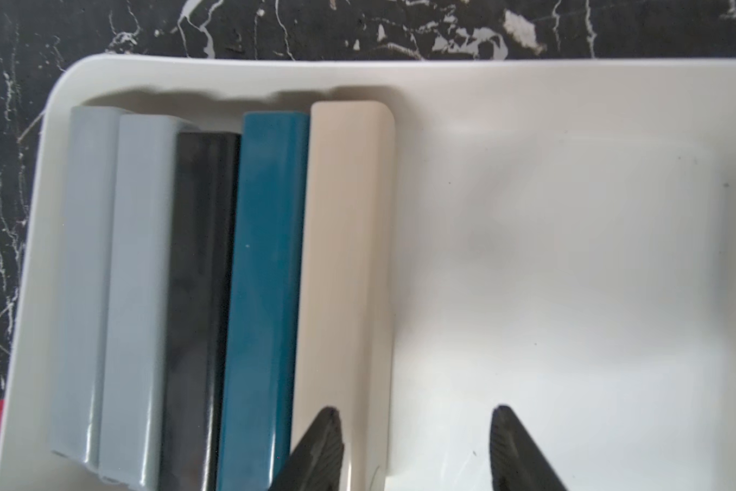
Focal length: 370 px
How far must you still advance to be level with the white storage box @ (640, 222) in cm?
Answer:
About 6 cm
How much should the claw move across and up or down to aim at the white storage box in cm?
Answer:
8 cm right and 3 cm up
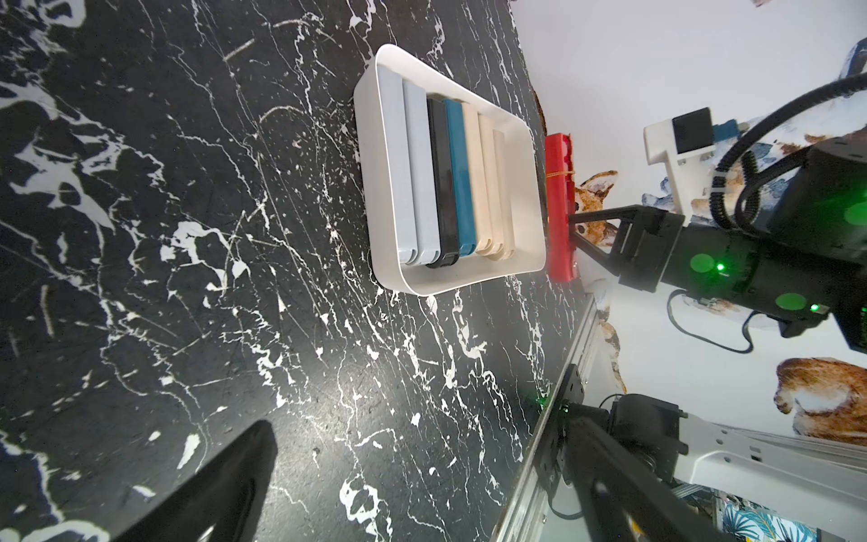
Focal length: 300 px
How far must you still advance to be level with the white storage box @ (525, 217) in cm?
Answer:
About 33 cm
